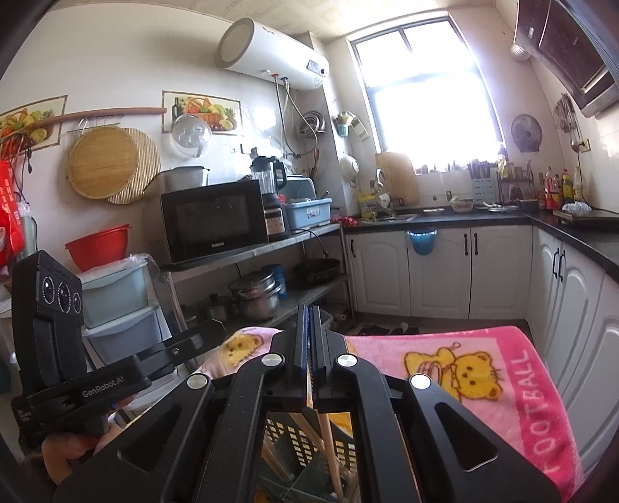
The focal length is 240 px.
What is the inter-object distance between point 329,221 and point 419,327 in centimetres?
94.9

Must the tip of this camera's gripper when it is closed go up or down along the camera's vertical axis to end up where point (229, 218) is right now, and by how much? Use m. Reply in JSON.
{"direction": "up", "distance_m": 0.172}

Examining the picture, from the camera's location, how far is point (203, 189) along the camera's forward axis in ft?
2.558

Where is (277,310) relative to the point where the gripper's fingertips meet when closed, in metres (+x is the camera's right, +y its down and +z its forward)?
(-0.153, 0.245, 1.053)

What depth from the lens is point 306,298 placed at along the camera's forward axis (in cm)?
129.0

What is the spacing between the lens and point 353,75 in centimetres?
175.6

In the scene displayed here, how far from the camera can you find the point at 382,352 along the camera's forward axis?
492 millimetres

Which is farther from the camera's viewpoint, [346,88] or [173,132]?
[346,88]

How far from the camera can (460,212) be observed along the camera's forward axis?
1366mm

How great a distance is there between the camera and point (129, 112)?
2.567 ft

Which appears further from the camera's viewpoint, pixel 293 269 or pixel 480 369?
pixel 293 269

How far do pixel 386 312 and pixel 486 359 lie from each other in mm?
1251

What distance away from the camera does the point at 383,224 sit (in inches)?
56.27

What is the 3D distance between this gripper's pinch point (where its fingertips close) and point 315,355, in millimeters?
45

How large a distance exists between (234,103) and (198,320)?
1388 millimetres

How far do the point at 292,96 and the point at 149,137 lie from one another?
124.4 centimetres

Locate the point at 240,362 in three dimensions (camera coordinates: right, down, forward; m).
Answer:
(-0.169, 0.273, 0.544)

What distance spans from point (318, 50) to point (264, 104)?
94.2 cm

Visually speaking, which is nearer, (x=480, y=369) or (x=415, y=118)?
(x=480, y=369)

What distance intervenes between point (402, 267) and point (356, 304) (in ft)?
1.522

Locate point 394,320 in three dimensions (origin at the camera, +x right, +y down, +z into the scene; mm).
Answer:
(607, 460, 1532)

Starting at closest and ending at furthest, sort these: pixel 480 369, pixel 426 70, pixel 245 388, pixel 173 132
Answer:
pixel 245 388
pixel 480 369
pixel 173 132
pixel 426 70

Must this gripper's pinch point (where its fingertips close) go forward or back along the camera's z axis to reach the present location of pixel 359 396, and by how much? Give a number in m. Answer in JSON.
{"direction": "back", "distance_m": 0.067}

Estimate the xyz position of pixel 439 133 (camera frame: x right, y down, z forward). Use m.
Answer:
(1.104, -1.011, 1.567)

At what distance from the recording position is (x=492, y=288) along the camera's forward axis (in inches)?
42.32

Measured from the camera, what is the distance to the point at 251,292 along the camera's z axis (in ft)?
3.365

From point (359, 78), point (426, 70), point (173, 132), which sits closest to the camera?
point (173, 132)
